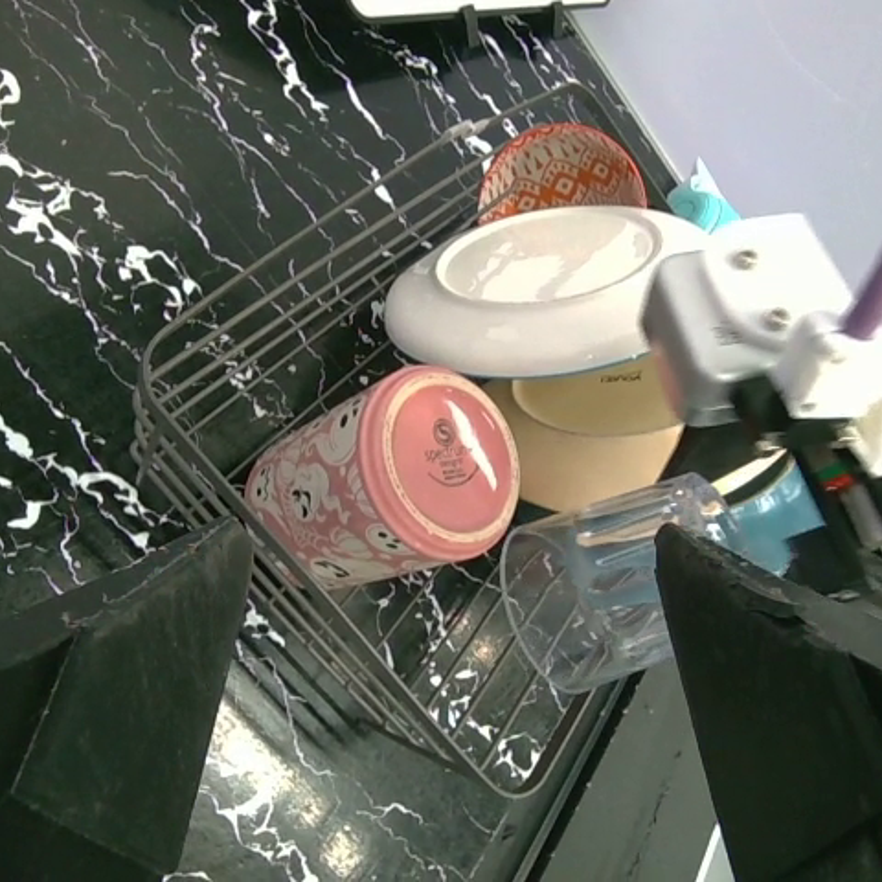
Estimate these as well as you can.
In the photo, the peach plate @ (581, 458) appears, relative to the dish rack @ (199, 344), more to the right.
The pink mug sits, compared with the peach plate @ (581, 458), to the left in the photo.
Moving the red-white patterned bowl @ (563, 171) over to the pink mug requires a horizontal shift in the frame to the left.
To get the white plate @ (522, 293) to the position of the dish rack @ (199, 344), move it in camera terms 0.178 m to the left, 0.029 m down and 0.002 m back.
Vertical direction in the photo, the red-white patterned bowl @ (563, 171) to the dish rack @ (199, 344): down.
